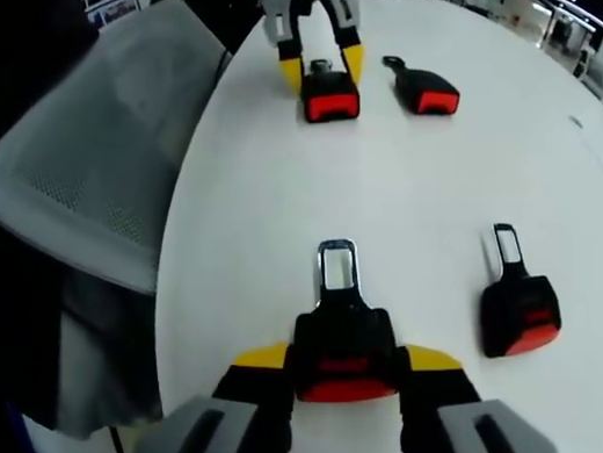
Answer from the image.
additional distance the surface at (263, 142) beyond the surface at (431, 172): 0.044 m.
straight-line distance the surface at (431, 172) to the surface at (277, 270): 0.135 m.
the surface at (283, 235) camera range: 0.160 m.
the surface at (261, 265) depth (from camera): 0.152 m.
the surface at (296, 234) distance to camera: 0.159 m.
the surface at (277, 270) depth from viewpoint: 0.149 m.
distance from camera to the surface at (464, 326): 0.111 m.
